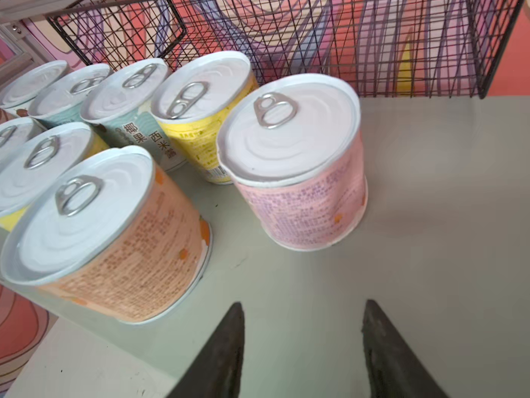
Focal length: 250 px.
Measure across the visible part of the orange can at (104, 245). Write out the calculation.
Real size ≈ 9.6 cm
Endpoints: (49, 187), (167, 312)
Size in pixels = sqrt((167 - 49)^2 + (312 - 187)^2) = 172 px
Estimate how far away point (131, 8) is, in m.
0.43
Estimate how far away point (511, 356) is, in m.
0.10
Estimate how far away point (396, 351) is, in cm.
6.8
